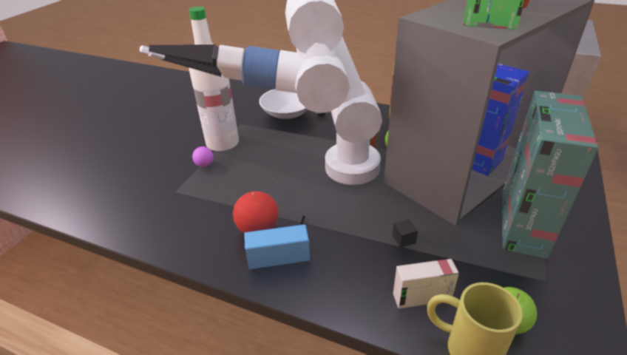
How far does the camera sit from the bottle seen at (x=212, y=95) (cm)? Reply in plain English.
The camera depth at the bottle seen at (x=212, y=95) is 87.8 centimeters.

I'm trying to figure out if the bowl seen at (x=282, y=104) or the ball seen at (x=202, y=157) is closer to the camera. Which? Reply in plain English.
Of the bowl seen at (x=282, y=104) and the ball seen at (x=202, y=157), the camera is closer to the ball.

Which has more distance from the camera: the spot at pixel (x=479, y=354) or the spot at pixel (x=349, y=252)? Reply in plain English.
For the spot at pixel (x=349, y=252) versus the spot at pixel (x=479, y=354), the deeper object is the spot at pixel (x=349, y=252).

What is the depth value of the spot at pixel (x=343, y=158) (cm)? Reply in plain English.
The range from the camera to the spot at pixel (x=343, y=158) is 84.5 centimeters.

